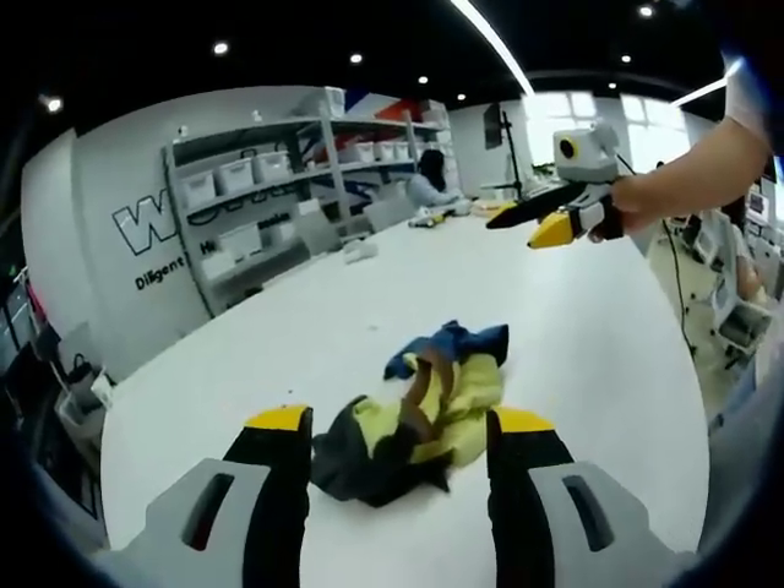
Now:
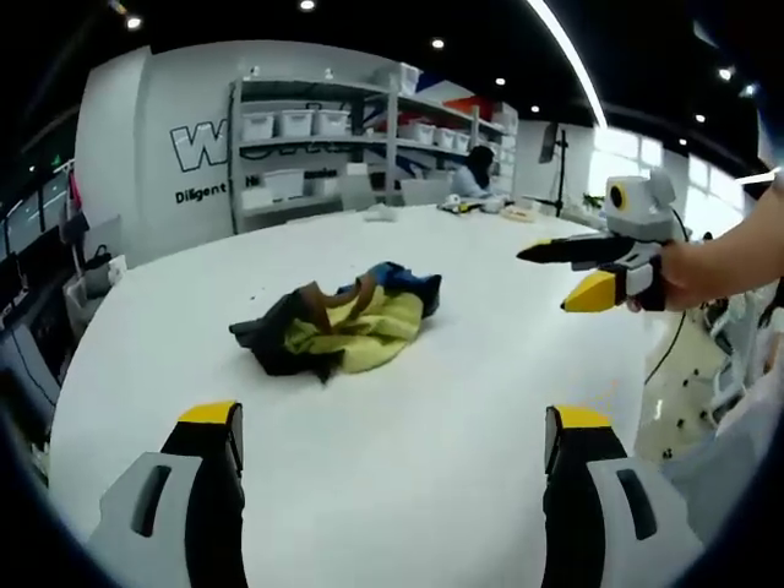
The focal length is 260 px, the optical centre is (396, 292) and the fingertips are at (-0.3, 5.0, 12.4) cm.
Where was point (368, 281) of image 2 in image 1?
[437, 359]
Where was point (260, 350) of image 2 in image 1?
[365, 492]
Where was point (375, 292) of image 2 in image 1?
[454, 371]
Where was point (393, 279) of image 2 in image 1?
[462, 347]
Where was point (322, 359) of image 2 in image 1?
[432, 466]
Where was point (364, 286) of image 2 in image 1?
[436, 366]
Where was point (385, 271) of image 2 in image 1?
[450, 341]
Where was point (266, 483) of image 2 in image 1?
out of view
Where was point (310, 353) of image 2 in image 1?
[413, 464]
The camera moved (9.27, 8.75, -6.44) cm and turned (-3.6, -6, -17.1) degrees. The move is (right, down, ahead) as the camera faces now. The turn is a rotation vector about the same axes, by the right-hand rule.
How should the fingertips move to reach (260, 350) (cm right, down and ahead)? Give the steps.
In image 1: (365, 492)
Lens distortion: too large to triangulate
Depth ≈ 25.3 cm
Right of the camera ≈ -15.0 cm
Down from the camera ≈ 6.4 cm
Offset = (right, down, depth) - fingertips = (-15.0, 6.4, 25.3) - (-0.3, 5.0, 12.4) = (-14.7, 1.4, 12.9) cm
Is that point where the fingertips would close? no
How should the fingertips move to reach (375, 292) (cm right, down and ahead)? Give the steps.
In image 1: (454, 371)
Lens distortion: small
Corrected for the turn = (454, 371) rotated by (3.6, 6, 17.1) degrees = (458, 373)
Disparity in x = 458 - 375 = 83 px
Pixels from centre = 458 - 396 = 62 px
Depth = (focal length × move right - pixels from centre × move ahead) / disparity = (260 × 9.27 - 62 × (-6.44)) / 83 = (2410.2 - (-399.28)) / 83 = 2809.48 / 83 = 33.8 cm
Right of the camera = (x - centre x) × depth / focal length = (375 - 396) × 33.8 / 260 = -2.7 cm
Down from the camera = (y - centre y) × depth / focal length = (292 - 292) × 33.8 / 260 = 0.0 cm
Offset = (right, down, depth) - fingertips = (-2.7, 0.0, 33.8) - (-0.3, 5.0, 12.4) = (-2.4, -5.0, 21.4) cm
Is that point where the fingertips would close? no
